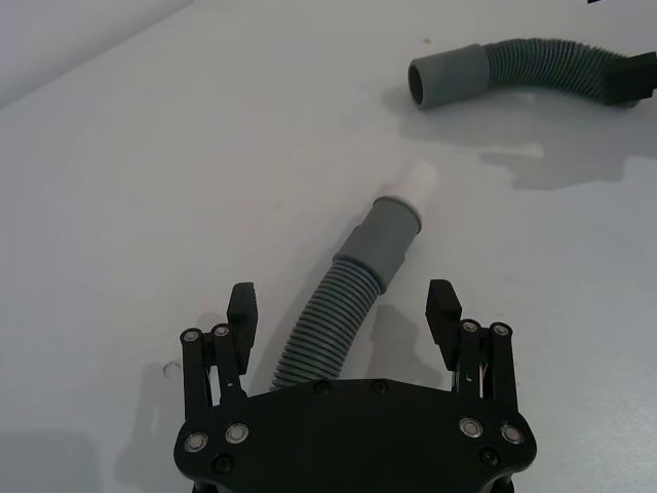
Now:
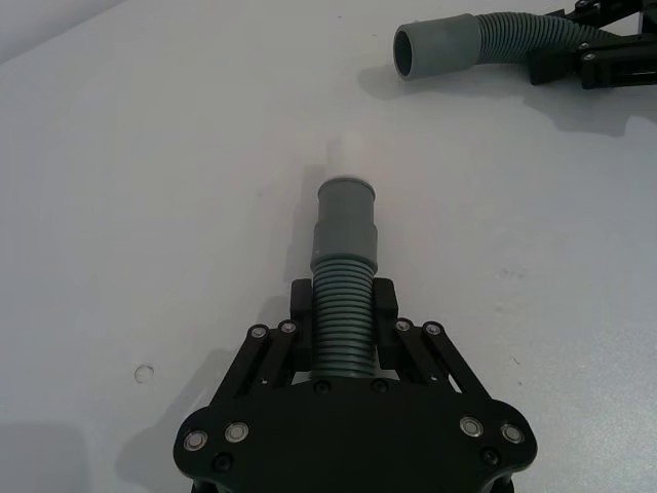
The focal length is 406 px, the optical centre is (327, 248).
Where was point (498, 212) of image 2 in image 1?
[493, 231]
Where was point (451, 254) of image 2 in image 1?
[448, 270]
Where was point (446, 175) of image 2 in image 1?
[445, 197]
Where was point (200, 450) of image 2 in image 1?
on the gripper
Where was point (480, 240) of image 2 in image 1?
[476, 258]
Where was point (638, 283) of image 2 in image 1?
[623, 297]
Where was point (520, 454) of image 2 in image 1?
on the gripper
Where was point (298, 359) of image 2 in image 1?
moved
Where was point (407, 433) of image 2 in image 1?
on the gripper
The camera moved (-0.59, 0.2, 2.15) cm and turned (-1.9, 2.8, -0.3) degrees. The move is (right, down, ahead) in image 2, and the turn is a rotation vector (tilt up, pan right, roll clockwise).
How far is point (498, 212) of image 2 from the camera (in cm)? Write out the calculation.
Match in image 1: (493, 231)
Lens distortion: small
With the camera's turn undone = (493, 231) rotated by (1.9, -2.8, 0.3) degrees = (471, 219)
Disparity in x = 471 − 498 = -27 px
Pixels from centre = 471 − 327 = 144 px
Depth = (focal length × move right − pixels from centre × move ahead) ÷ disparity = (406 × (-0.59) − 144 × 2.15) ÷ (-27) = (-239.54 − 309.6) ÷ (-27) = -549.14 ÷ (-27) = 20.3 cm
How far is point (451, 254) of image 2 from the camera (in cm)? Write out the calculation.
Match in image 1: (448, 270)
Lens distortion: small
With the camera's turn undone = (448, 270) rotated by (1.9, -2.8, 0.3) degrees = (426, 257)
Disparity in x = 426 − 451 = -25 px
Pixels from centre = 426 − 327 = 99 px
Depth = (focal length × move right − pixels from centre × move ahead) ÷ disparity = (406 × (-0.59) − 99 × 2.15) ÷ (-25) = (-239.54 − 212.85) ÷ (-25) = -452.39 ÷ (-25) = 18.1 cm
